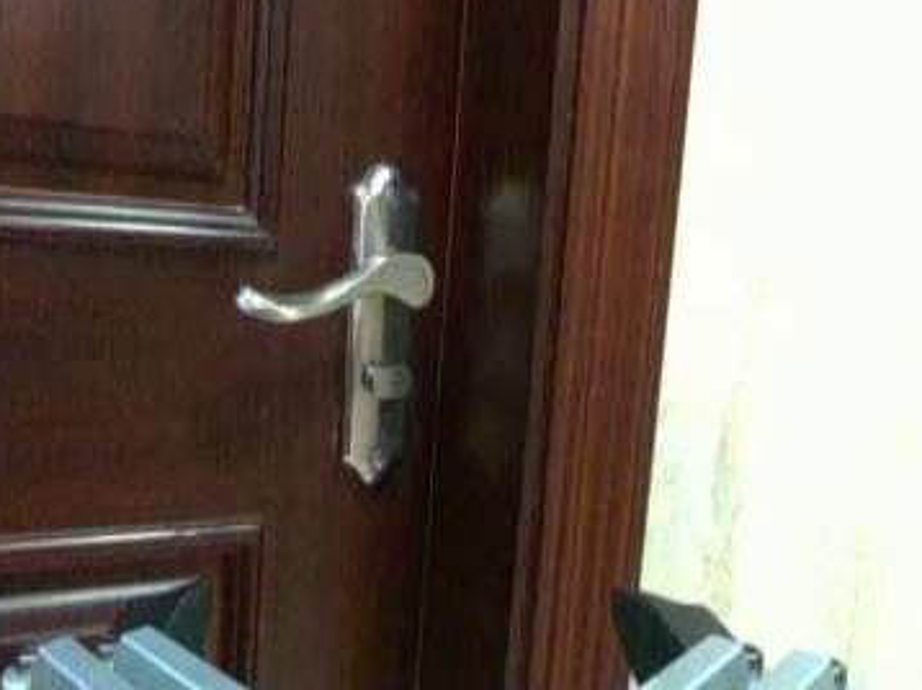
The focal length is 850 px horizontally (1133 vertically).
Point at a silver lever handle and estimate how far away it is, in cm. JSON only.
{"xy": [403, 279], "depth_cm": 48.7}
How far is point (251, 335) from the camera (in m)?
0.501
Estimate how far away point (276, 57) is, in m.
0.486
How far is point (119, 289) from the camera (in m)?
0.467
